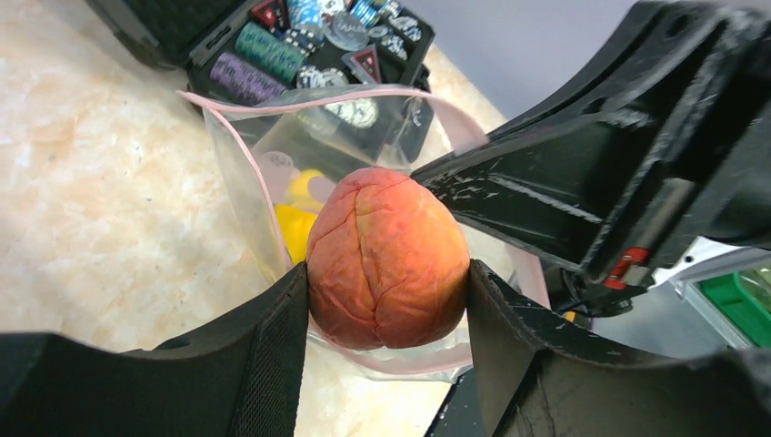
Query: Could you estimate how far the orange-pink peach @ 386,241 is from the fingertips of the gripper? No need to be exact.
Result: 3 cm
